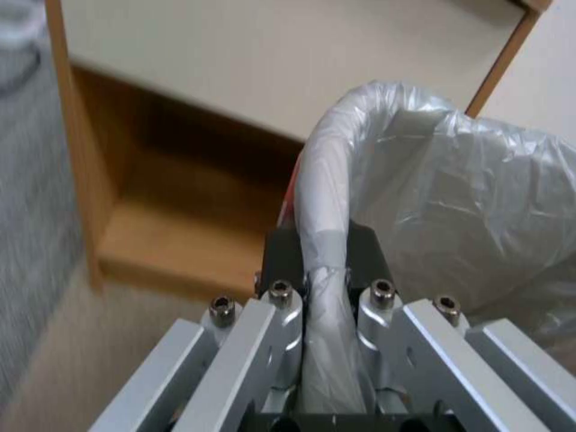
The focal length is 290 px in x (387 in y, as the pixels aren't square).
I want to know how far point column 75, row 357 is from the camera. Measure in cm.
The camera is 37.4 centimeters from point column 75, row 357.

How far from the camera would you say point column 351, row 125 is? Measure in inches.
Somewhere near 4.8 inches.

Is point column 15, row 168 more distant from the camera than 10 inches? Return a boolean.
true

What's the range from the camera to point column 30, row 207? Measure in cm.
Close to 46.2 centimeters.

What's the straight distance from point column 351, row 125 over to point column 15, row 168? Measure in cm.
Straight line: 61.3 centimeters.

